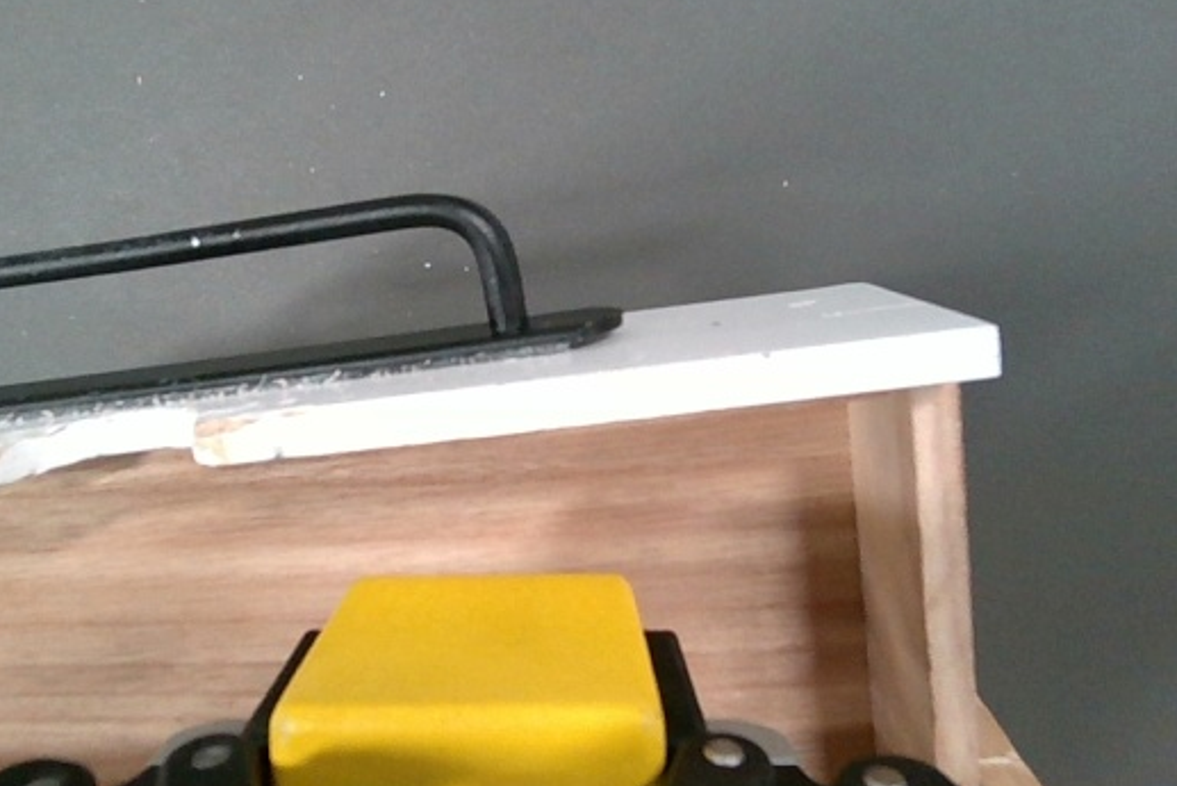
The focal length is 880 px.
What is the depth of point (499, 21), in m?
0.31
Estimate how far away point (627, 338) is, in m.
0.18
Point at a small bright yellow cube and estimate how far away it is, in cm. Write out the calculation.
Position in the image: (470, 725)
Endpoints: (272, 747), (663, 747)
Span in the image = 663 - 272 = 391 px
True span: about 4.8 cm
Distance = focal length * true span / span in the image = 880 * 4.8 / 391 = 10.8 cm
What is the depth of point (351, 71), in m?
0.32
